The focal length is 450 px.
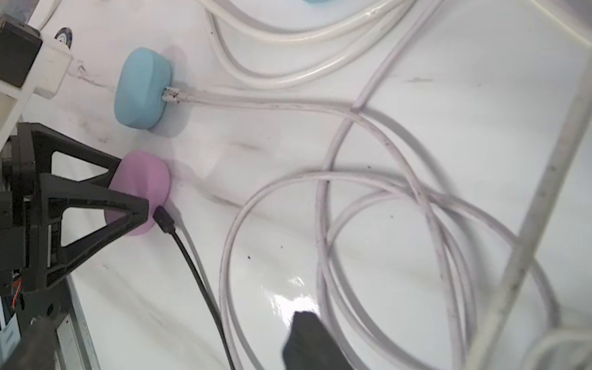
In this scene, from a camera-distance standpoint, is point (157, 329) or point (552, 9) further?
point (157, 329)

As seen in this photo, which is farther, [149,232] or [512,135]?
[149,232]

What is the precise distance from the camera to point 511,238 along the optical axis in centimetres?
21.5

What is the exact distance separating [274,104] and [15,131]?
176 mm

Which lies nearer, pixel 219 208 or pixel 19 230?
pixel 19 230

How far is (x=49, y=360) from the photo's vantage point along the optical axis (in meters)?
0.089

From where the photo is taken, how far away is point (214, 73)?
0.312 meters

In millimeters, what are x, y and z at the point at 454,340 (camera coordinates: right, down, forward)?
(57, 54, 221)

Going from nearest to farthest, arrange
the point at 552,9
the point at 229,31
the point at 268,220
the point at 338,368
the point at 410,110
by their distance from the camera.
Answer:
the point at 338,368 < the point at 552,9 < the point at 410,110 < the point at 268,220 < the point at 229,31

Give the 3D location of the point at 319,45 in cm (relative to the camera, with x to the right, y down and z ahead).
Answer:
(1.3, -7.6, 27.0)

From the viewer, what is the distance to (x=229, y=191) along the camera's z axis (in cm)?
29.2

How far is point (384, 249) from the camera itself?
240 millimetres

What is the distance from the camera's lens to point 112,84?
1.237 ft

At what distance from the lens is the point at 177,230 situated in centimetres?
31.2

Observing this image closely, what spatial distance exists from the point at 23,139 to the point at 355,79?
0.209m

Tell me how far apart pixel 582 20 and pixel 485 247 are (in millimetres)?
90

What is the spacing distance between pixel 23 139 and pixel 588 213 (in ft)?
0.931

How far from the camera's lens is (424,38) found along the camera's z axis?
240 mm

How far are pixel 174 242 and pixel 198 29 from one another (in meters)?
0.146

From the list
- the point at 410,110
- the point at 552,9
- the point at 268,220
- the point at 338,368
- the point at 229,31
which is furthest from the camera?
the point at 229,31

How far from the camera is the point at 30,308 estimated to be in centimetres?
38.1

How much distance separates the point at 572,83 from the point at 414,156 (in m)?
0.062

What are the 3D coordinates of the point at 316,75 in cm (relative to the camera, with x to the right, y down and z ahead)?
(1.1, -5.8, 26.6)
